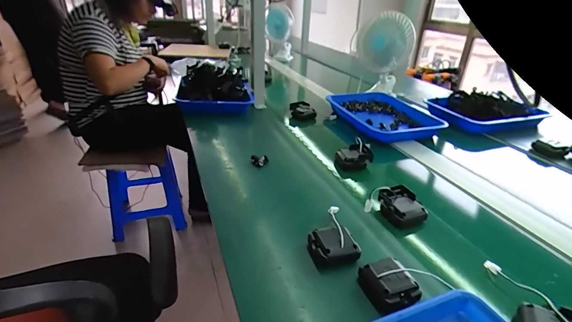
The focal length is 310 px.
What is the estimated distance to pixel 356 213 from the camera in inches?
24.83

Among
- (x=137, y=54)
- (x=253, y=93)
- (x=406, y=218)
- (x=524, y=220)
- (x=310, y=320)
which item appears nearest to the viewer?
(x=310, y=320)

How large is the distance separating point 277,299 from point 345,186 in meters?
0.35

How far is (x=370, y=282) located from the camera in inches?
17.38

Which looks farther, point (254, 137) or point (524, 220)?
point (254, 137)

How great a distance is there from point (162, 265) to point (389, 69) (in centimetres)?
104.5

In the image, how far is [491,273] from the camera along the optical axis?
502mm

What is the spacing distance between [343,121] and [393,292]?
72.1 centimetres

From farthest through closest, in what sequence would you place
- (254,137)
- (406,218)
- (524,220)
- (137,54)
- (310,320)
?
(137,54), (254,137), (524,220), (406,218), (310,320)

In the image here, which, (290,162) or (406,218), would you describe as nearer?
(406,218)

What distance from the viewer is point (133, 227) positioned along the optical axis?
5.399 feet

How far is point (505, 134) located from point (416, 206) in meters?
0.68

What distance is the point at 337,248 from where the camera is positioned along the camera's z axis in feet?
1.58

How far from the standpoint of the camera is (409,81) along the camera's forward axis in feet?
8.37

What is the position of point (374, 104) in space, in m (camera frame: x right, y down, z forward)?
(0.328, -0.209, 1.157)

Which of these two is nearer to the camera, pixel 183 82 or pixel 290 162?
pixel 290 162

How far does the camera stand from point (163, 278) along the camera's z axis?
712 millimetres

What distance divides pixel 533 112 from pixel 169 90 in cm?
175.3

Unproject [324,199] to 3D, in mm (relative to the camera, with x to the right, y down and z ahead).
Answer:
(81, 80, 661)

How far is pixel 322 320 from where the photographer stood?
1.333 ft

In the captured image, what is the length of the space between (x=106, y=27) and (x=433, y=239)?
154.0 centimetres

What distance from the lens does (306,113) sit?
1052 millimetres

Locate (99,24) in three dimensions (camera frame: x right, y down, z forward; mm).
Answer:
(-821, -601, 1383)
